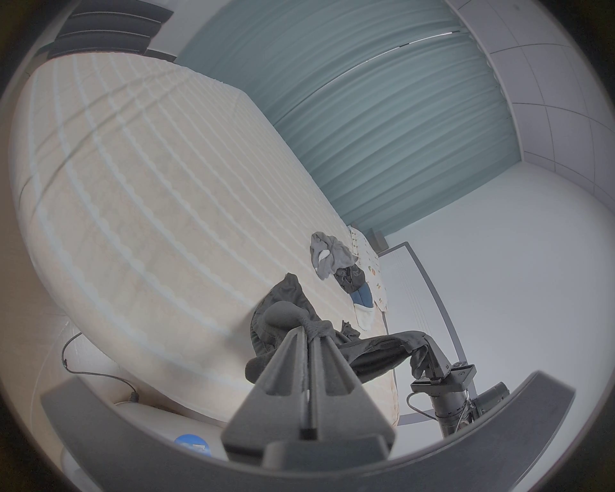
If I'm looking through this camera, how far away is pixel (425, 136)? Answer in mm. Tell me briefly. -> In this image, the depth of pixel (425, 136) is roughly 1214 millimeters.
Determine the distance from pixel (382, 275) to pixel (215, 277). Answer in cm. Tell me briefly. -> The distance of pixel (382, 275) from pixel (215, 277) is about 146.0 centimeters.
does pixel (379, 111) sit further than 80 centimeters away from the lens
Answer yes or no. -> yes
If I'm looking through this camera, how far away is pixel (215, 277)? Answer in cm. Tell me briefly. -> The depth of pixel (215, 277) is 28.4 centimeters.
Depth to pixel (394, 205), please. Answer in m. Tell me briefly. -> Looking through the camera, pixel (394, 205) is about 1.672 meters away.
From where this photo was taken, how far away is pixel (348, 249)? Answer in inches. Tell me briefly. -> Measured from the camera, pixel (348, 249) is 27.8 inches away.
